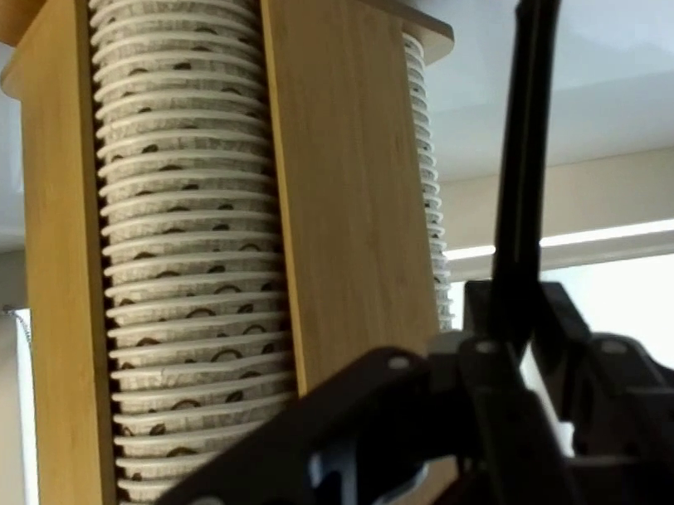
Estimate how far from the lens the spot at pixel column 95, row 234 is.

about 29.7 centimetres

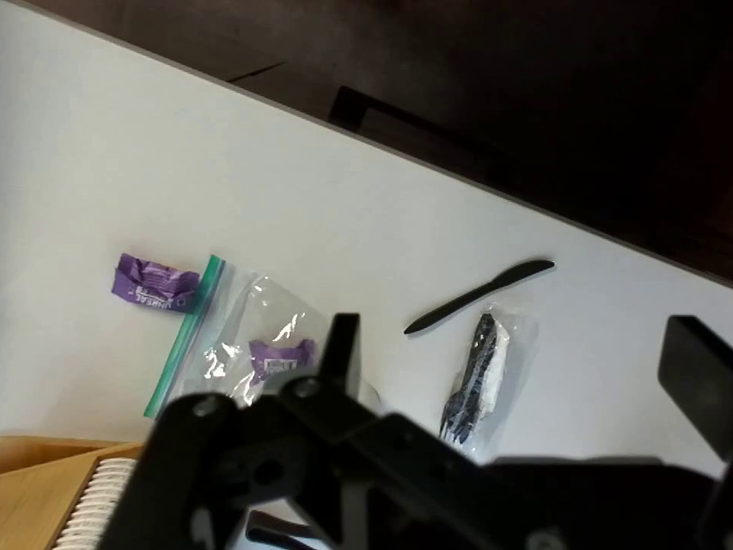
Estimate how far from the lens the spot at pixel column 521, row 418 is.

about 61.9 centimetres

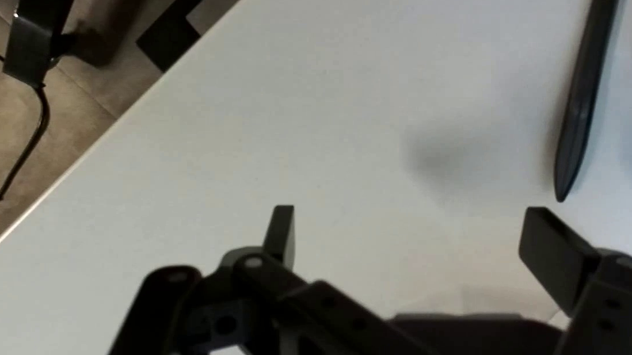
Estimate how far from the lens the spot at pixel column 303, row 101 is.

about 18.4 centimetres

